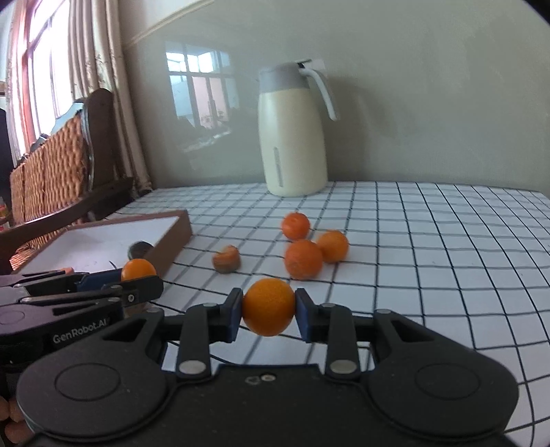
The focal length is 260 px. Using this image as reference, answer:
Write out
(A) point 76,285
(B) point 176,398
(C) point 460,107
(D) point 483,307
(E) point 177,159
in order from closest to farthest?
(B) point 176,398 < (A) point 76,285 < (D) point 483,307 < (C) point 460,107 < (E) point 177,159

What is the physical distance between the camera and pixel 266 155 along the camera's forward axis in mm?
498

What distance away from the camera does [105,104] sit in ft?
2.111

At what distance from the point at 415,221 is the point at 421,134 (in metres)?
0.263

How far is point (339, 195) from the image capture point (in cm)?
48.9

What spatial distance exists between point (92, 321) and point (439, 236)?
15.06 inches

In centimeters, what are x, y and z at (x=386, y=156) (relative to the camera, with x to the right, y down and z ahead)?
(26.4, -17.6, 52.6)

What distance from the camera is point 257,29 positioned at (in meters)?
0.484

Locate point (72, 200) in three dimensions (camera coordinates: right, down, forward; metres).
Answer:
(-0.671, -0.114, 0.674)

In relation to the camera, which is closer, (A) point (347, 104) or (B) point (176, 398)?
(B) point (176, 398)

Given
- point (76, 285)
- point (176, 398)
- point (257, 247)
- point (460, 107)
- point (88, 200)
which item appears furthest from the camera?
point (88, 200)

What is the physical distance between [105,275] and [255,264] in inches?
7.22

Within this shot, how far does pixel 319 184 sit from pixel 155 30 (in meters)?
0.718

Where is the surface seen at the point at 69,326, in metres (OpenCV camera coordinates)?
(-0.090, 0.041, 0.083)

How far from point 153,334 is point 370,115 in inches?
22.85

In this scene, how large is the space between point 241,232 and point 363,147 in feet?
1.148

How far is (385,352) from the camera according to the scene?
2.65 inches

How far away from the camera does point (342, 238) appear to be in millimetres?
283

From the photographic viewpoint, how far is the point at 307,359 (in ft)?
0.599

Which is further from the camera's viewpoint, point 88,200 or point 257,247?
point 88,200

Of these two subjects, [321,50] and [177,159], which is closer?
[321,50]

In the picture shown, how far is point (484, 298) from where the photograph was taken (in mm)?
185

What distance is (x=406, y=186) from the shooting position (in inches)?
18.99
